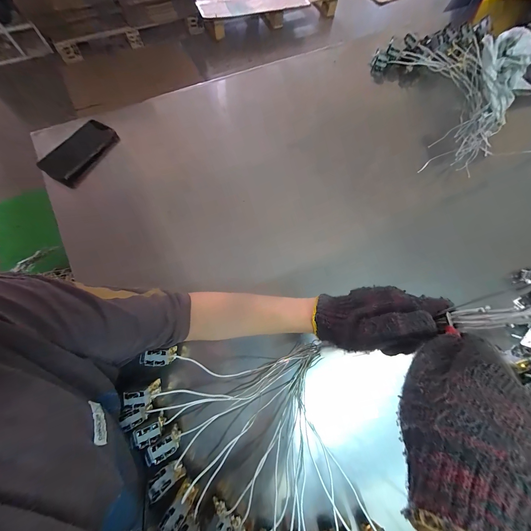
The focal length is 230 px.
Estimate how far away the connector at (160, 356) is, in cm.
35.8
